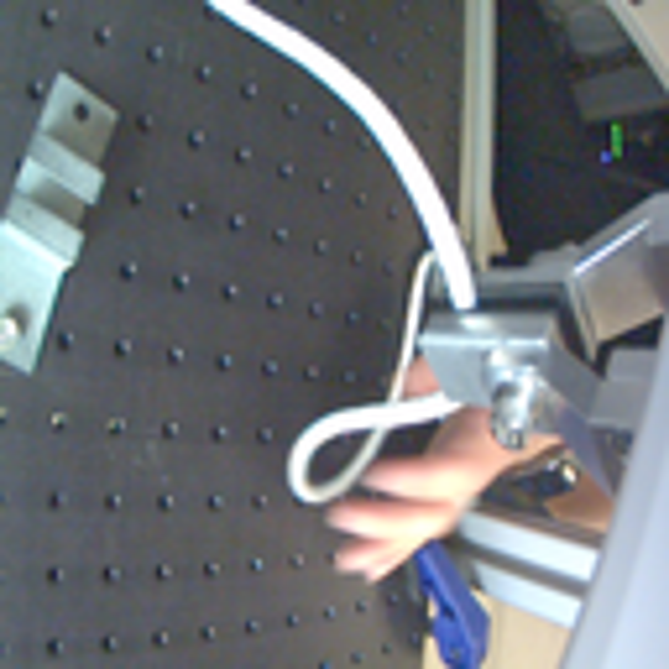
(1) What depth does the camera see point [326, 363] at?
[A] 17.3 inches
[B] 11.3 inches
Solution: B
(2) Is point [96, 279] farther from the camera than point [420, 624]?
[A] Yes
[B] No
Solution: B
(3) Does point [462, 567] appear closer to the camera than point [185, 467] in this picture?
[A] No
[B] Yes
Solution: A
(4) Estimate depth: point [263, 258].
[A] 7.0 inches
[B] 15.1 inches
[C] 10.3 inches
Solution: C
